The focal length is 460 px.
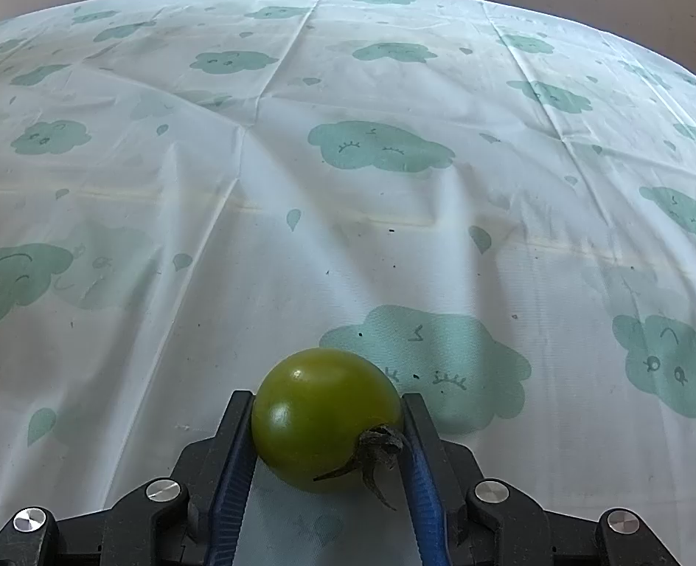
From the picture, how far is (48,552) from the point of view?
5.6 cm

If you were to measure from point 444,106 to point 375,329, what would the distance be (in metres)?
0.170

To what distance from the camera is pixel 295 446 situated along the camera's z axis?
9.6cm

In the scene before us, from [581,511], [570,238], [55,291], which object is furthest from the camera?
[570,238]

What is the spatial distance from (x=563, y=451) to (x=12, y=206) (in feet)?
0.865

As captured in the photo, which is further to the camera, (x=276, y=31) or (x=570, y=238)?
(x=276, y=31)

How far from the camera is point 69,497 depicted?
0.103m

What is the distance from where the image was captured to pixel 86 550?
61 mm

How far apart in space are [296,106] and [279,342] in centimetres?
15.5

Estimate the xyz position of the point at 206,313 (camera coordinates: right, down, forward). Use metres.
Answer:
(-0.048, 0.011, 0.149)

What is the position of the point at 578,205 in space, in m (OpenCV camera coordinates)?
(0.114, -0.038, 0.201)

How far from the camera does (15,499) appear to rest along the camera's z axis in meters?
0.099

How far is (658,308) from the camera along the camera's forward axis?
0.162 m

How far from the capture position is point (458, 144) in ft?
0.742

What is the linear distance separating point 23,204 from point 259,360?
0.524 feet

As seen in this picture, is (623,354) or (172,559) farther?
(623,354)

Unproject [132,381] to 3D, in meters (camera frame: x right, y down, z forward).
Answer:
(-0.068, 0.031, 0.130)

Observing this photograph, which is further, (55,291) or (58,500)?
(55,291)

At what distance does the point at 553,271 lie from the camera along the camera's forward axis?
0.172m

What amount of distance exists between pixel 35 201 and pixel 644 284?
0.959 feet

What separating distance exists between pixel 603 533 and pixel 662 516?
3.00 inches

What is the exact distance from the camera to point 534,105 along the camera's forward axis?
27.0cm

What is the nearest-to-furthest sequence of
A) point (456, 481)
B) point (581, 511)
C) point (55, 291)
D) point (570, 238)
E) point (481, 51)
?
1. point (456, 481)
2. point (581, 511)
3. point (55, 291)
4. point (570, 238)
5. point (481, 51)
